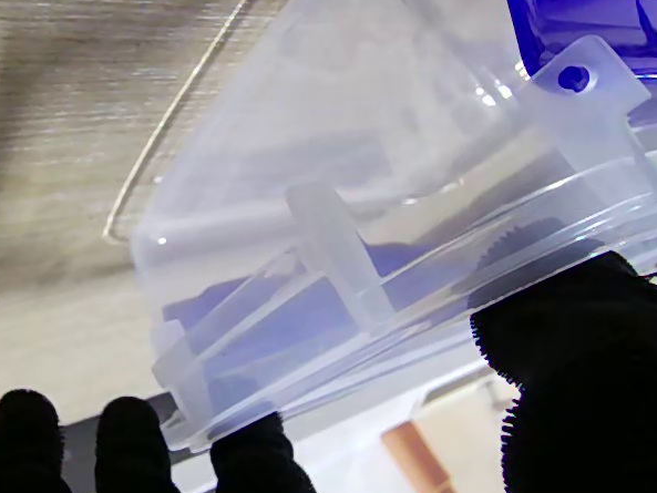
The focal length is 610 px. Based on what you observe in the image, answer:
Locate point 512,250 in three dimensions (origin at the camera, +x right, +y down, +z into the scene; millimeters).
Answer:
(22, 1, 85)

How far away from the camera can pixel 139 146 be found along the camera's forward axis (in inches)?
5.57

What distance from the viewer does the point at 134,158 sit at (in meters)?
0.14

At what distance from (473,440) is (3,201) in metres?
0.70

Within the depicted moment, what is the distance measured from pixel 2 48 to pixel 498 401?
0.79m

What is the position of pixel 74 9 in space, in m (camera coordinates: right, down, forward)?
(-0.042, -0.040, 0.095)

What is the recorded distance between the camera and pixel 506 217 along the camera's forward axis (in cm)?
8.4

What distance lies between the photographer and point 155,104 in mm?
130

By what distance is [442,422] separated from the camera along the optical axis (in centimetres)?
74.3

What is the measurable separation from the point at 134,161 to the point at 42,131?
30mm

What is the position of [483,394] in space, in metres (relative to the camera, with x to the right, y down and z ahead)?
(0.180, 0.181, 0.798)

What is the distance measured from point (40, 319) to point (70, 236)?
2.62 inches

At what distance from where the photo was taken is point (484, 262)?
85 mm

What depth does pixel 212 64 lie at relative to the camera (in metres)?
0.13

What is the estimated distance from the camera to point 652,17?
0.382 ft

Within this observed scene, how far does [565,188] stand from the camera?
0.273ft
